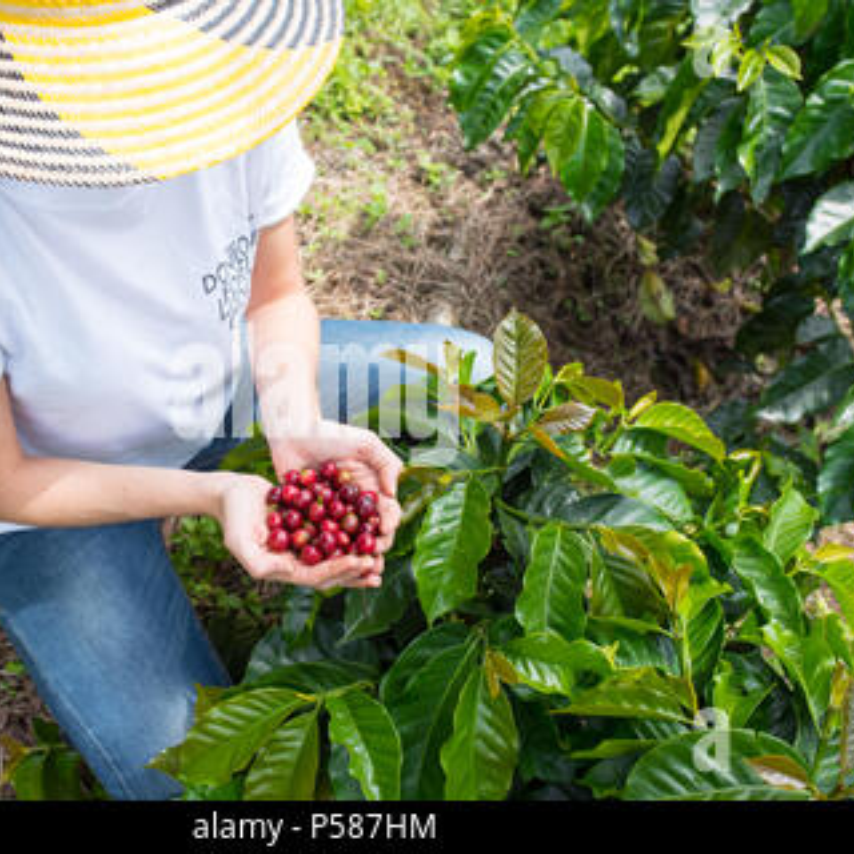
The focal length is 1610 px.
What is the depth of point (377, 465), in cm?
176.5
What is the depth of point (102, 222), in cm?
161.9
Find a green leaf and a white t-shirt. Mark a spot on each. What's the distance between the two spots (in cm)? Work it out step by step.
Green leaf: pixel (711, 769), depth ≈ 143.7 cm
White t-shirt: pixel (65, 300), depth ≈ 163.7 cm
Difference across the image ≈ 74.7 cm
Depth difference = 163.7 - 143.7 = 20.0 cm
Straight-line distance = sqrt(difference across the image^2 + depth difference^2) = sqrt(74.7^2 + 20.0^2) = 77.3 cm
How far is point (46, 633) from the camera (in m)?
1.878
